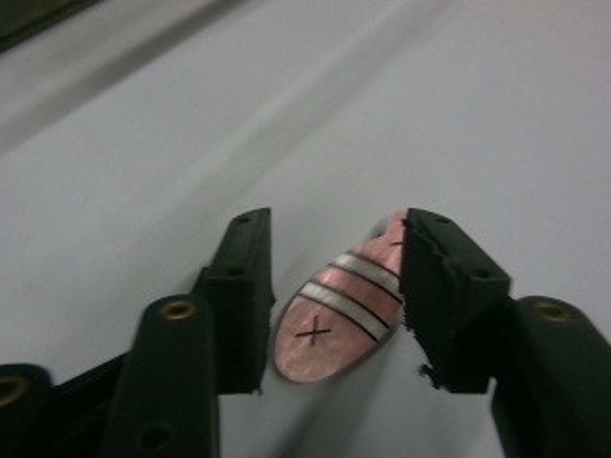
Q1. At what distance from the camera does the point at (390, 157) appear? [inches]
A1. 5.5 in

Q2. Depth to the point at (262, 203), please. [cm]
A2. 12.7 cm

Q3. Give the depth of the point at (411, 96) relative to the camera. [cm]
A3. 15.5 cm

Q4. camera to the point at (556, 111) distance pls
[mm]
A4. 157 mm

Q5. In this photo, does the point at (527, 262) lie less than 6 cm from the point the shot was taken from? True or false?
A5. False

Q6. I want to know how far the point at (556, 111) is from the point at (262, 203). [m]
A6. 0.118 m

